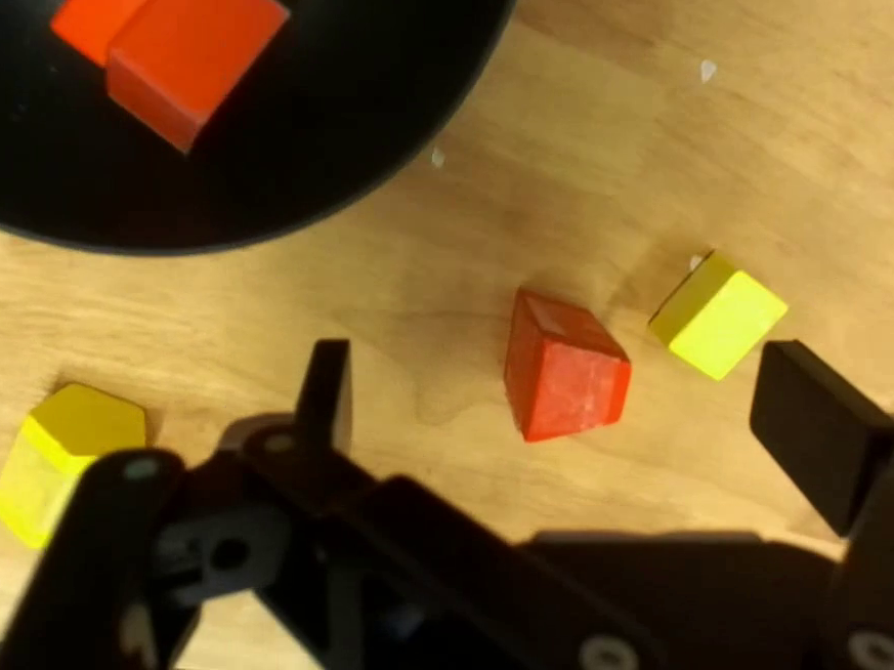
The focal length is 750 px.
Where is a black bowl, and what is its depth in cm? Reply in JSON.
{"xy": [372, 85], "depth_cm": 20.0}
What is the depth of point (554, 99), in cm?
24.3
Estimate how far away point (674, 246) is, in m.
0.272
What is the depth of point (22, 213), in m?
0.176
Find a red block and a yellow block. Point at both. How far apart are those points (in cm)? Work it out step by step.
Red block: at (570, 374), depth: about 24.2 cm
Yellow block: at (720, 319), depth: about 26.5 cm
Difference across the image: about 6.0 cm
Depth difference = 26.5 - 24.2 = 2.3 cm
Distance = sqrt(difference across the image^2 + depth difference^2) = sqrt(6.0^2 + 2.3^2) = 6.4 cm
